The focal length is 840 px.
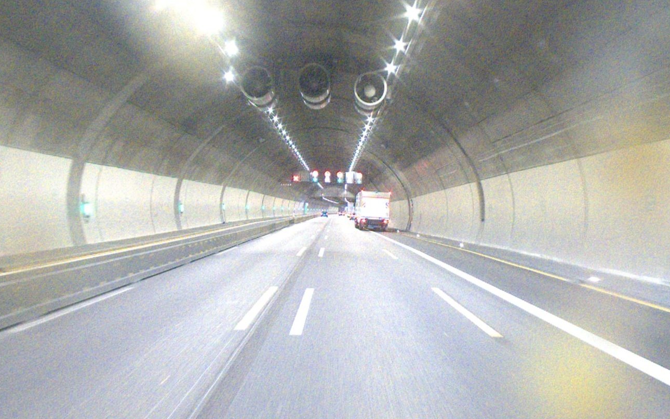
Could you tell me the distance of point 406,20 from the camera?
89.2 ft

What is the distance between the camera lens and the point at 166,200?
47.6 metres

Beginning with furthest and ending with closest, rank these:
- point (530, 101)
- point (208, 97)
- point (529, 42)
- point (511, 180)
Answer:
point (208, 97) > point (511, 180) > point (530, 101) > point (529, 42)

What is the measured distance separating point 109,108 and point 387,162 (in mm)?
50312

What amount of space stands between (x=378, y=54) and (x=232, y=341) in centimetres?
2635

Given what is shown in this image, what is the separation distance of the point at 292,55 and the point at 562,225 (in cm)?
1601

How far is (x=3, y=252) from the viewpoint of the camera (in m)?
23.8

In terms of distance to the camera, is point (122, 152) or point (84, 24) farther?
point (122, 152)

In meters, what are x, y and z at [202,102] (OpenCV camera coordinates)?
(-6.47, -4.96, 41.13)

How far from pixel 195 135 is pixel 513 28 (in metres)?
27.7

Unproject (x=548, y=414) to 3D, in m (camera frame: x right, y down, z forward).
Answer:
(1.62, 1.48, 6.32)

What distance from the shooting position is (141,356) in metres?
8.76

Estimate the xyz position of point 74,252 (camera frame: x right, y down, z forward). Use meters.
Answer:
(-8.31, 1.30, 27.02)

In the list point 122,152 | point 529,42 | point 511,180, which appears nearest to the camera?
point 529,42

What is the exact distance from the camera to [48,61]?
75.2ft

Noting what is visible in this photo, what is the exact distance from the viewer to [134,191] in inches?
1574

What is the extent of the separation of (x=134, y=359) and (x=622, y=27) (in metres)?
12.3

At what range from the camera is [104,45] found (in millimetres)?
25226

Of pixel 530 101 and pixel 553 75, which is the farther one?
pixel 530 101

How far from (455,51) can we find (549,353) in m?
19.6

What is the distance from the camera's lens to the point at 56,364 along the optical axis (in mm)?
8236

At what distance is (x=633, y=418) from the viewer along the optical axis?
622 centimetres

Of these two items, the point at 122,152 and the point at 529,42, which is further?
the point at 122,152
